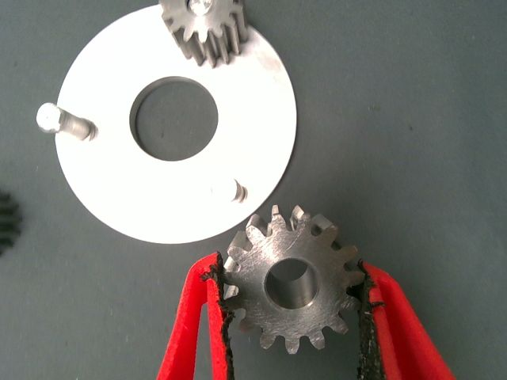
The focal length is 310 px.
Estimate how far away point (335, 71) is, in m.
0.176
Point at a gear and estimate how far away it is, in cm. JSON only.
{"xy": [292, 287], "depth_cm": 9.5}
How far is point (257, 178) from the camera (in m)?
0.165
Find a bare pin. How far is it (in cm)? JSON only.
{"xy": [236, 191], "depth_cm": 15.4}
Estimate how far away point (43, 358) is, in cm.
16.7
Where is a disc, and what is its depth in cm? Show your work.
Location: (107, 178)
Edge pixels: (57, 100), (290, 157)
Span in the image = √((290 - 57)² + (157 - 100)²) = 240 px
Physical span ≈ 13.3 cm
Depth = focal length × physical span / span in the image = 310 × 13.3 / 240 = 17.2 cm
